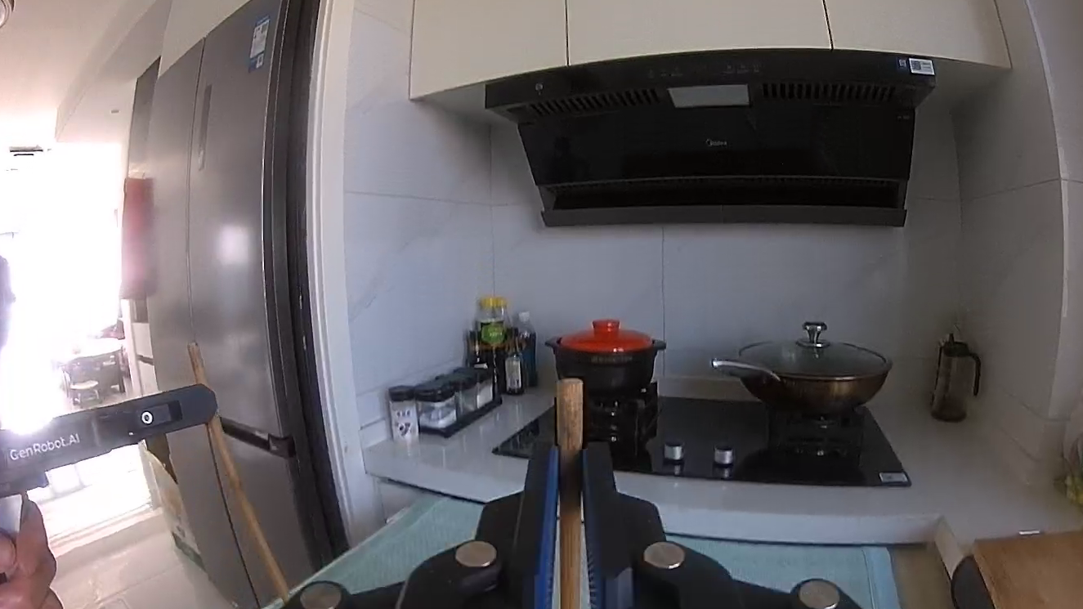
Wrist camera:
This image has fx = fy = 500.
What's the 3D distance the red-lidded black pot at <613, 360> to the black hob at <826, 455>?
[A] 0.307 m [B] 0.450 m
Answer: B
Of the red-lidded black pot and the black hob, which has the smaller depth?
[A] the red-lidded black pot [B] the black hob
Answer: B
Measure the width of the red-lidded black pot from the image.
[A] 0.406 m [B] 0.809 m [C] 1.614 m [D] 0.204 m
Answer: D
